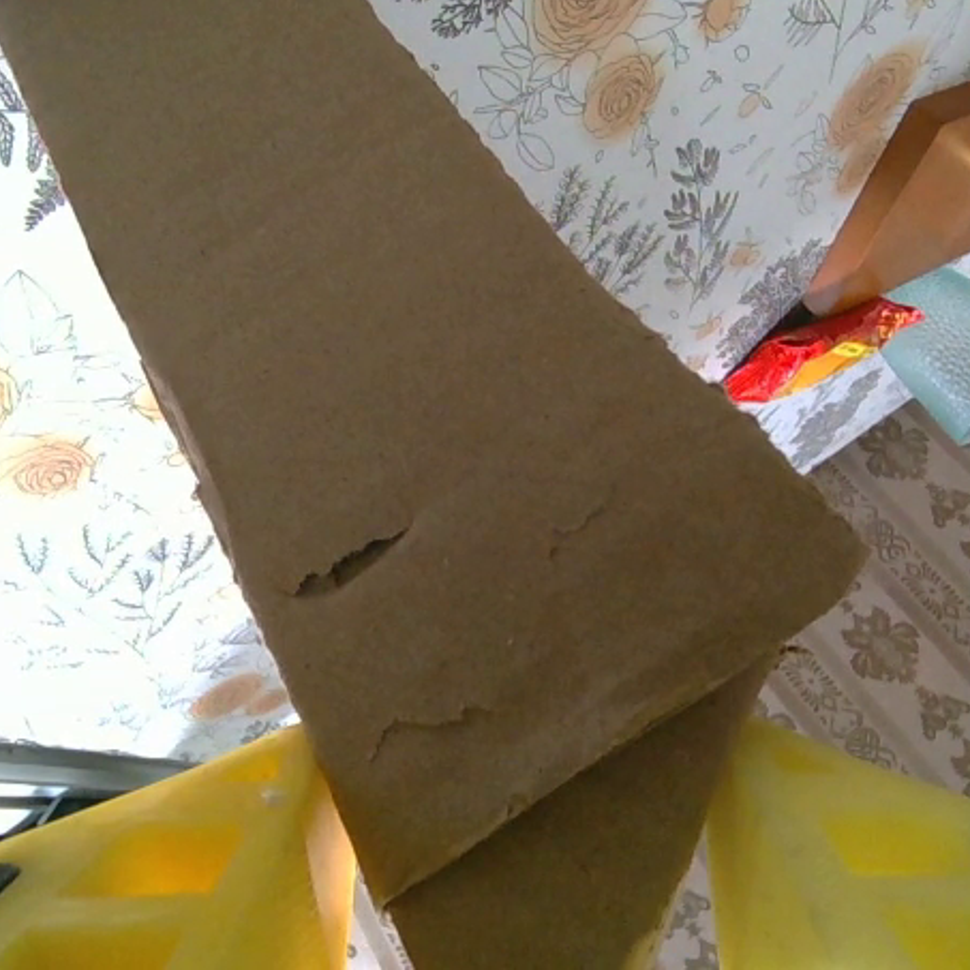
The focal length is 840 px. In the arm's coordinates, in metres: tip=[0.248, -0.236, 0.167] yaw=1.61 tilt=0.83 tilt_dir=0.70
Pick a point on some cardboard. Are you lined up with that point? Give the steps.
Cardboard: at (512, 540)
Where the gripper would land if lowered vertically: (56, 49)
Offset right in the picture ≈ 0.010 m
Offset up in the picture ≈ 0.020 m (measured parallel to the ground, though from here the point appears below the landing spot)
Picture right, in the arm's axes = (cos(yaw), sin(yaw)) = (cos(1.61), sin(1.61)) = (-0.039, 0.999)
Picture up, in the arm's axes = (-sin(yaw), cos(yaw)) = (-0.999, -0.039)
Move = offset right × picture right + offset up × picture up = 0.010 × (-0.039, 0.999) + 0.020 × (-0.999, -0.039) = (-0.020, 0.009) m
Target = tip + move = (0.248, -0.236) + (-0.020, 0.009) = (0.228, -0.227) m
Length of the move = √((-0.020)² + 0.009²) = 0.022 m
Lined up (within 0.02 m)? 0.022 ≥ 0.02, so no
